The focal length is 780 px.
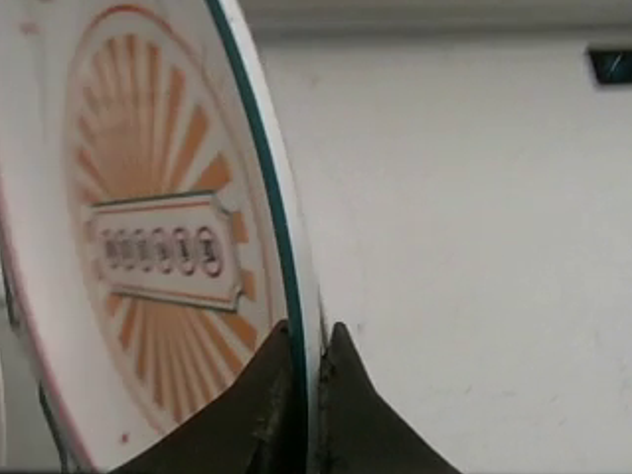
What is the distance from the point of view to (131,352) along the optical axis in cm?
22.9

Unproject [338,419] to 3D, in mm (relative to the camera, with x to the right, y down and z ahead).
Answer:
(3, 23, 96)

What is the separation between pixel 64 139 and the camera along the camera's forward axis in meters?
0.24

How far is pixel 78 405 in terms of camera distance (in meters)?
0.25

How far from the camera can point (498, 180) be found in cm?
49.8

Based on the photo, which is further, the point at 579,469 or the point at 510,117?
the point at 510,117

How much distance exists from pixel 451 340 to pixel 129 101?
0.30m

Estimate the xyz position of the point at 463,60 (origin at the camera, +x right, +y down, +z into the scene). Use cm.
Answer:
(10.0, -11.9, 52.3)

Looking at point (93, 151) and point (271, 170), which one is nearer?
point (271, 170)

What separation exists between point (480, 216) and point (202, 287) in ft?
1.07

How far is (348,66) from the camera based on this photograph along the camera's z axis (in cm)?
49.9

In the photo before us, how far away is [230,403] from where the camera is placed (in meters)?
0.10

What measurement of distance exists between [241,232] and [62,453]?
25.1 cm

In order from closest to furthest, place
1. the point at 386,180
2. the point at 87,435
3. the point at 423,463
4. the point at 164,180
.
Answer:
the point at 423,463 → the point at 164,180 → the point at 87,435 → the point at 386,180

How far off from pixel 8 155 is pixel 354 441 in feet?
0.67

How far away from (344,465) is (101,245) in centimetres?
16.8

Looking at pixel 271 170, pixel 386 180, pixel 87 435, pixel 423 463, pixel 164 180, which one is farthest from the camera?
pixel 386 180

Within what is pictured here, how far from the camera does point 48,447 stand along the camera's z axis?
1.256 feet

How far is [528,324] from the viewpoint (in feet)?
1.54

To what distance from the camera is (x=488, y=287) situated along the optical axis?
47.1cm

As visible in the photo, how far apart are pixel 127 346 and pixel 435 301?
0.26 metres

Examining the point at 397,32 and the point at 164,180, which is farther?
the point at 397,32

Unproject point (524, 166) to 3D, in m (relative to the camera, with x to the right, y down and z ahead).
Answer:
(0.137, -0.046, 0.506)
